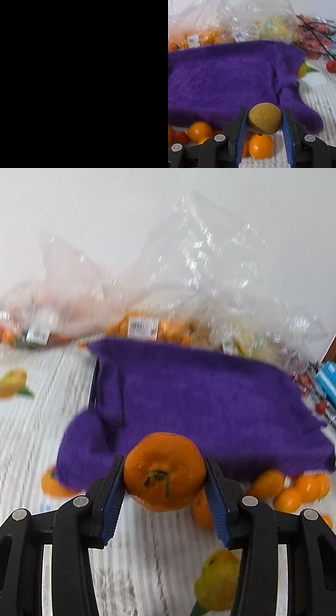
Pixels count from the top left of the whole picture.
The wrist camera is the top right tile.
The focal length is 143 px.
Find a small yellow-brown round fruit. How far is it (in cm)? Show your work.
Pixel: (265, 118)
Edge pixels: (264, 102), (264, 134)
Apparent span = 134 - 102 = 32 px
Real span: about 2.5 cm
Distance from the camera = focal length * real span / apparent span = 143 * 2.5 / 32 = 11.2 cm
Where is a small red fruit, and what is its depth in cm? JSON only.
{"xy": [181, 136], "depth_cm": 17.9}
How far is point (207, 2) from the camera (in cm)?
29.6
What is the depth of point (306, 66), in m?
0.301
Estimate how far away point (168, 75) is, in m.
0.320
